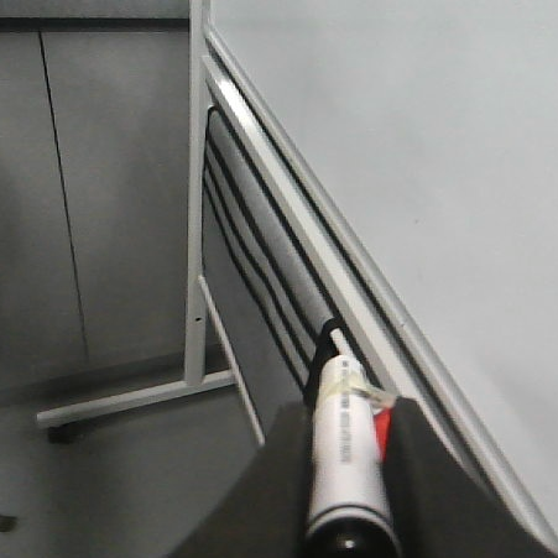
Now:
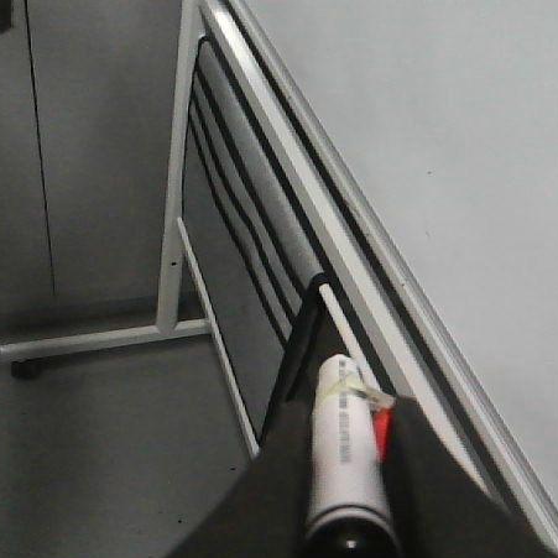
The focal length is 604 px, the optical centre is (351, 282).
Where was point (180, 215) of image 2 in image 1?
[201, 273]
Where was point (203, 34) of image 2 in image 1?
[211, 104]
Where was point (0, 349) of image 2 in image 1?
[37, 416]
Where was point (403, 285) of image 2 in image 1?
[403, 325]
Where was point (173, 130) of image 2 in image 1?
[190, 195]
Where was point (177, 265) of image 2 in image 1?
[201, 320]
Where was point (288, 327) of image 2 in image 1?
[305, 372]
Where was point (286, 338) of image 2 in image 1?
[304, 383]
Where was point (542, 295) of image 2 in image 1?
[525, 325]
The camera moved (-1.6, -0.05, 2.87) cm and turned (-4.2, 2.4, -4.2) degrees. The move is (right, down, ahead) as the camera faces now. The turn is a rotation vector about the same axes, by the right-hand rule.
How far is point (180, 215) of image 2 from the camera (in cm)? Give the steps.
Same point in image 1: (201, 273)
Lens distortion: small
With the camera's turn undone = (201, 273) rotated by (4.2, -2.4, 4.2) degrees = (176, 216)
Parallax in x = 176 - 180 = -4 px, too small to triangulate
Depth by eye ≈ 98.0 cm
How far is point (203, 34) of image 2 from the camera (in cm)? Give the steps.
Same point in image 1: (211, 104)
Lens distortion: small
With the camera's turn undone = (211, 104) rotated by (4.2, -2.4, 4.2) degrees = (196, 41)
Parallax in x = 196 - 203 = -7 px, too small to triangulate
Depth by eye ≈ 73.3 cm
